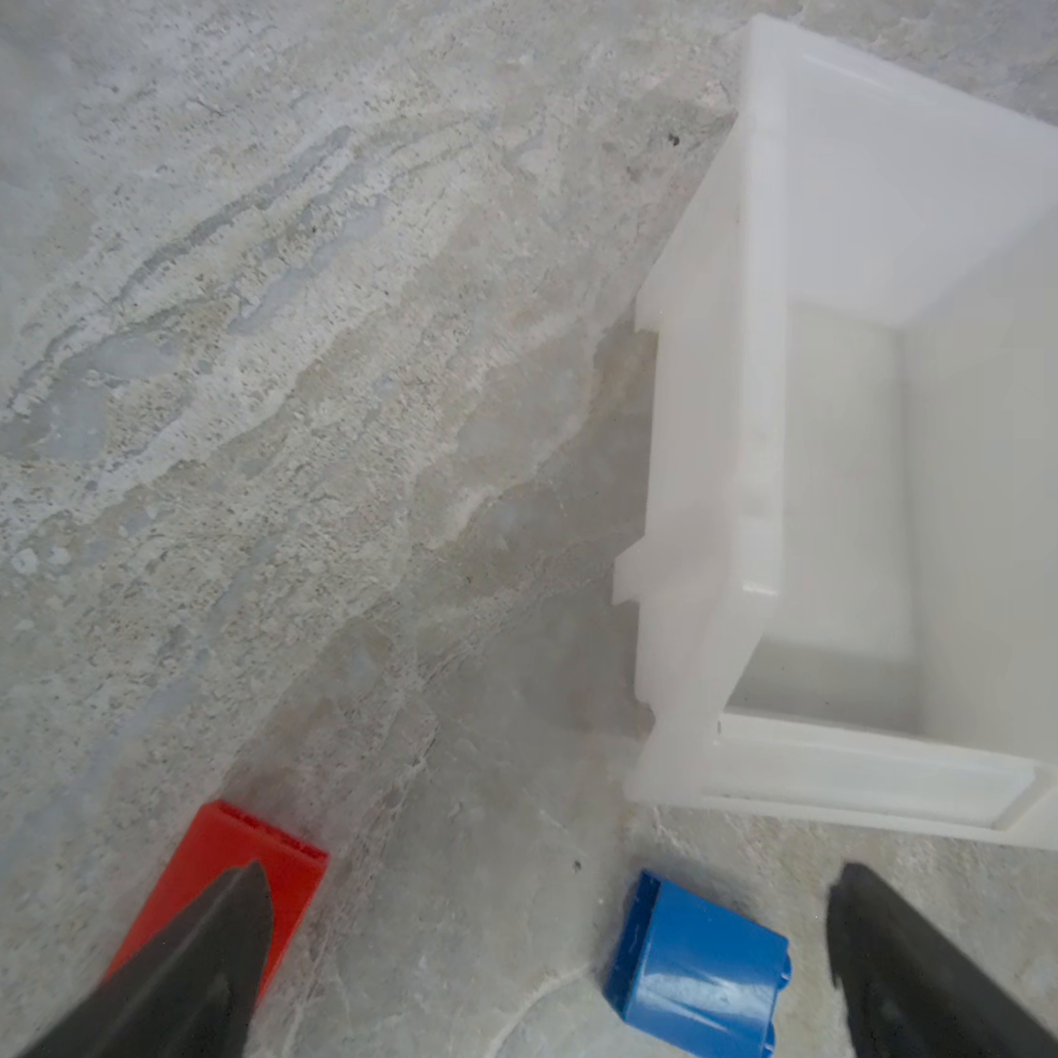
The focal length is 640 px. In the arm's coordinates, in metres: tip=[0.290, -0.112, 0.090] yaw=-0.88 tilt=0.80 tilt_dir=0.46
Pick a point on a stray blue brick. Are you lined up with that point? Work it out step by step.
Stray blue brick: at (703, 971)
Spot straight below the gripper: (482, 824)
Error right in the picture: about 0.054 m
Error up in the picture: about -0.033 m
Picture right, in the arm's axes = (cos(yaw), sin(yaw)) = (cos(-0.88), sin(-0.88)) = (0.637, -0.771)
Picture up, in the arm's axes = (-sin(yaw), cos(yaw)) = (0.771, 0.637)
Move = error right * picture right + error up * picture up = 0.054 * (0.637, -0.771) + (-0.033) * (0.771, 0.637) = (0.009, -0.063) m
Target = tip + move = (0.290, -0.112) + (0.009, -0.063) = (0.299, -0.175) m
Distance to move = sqrt(0.009^2 + (-0.063)^2) = 0.064 m
Lined up (within 0.02 m)? 0.064 >= 0.02, so no
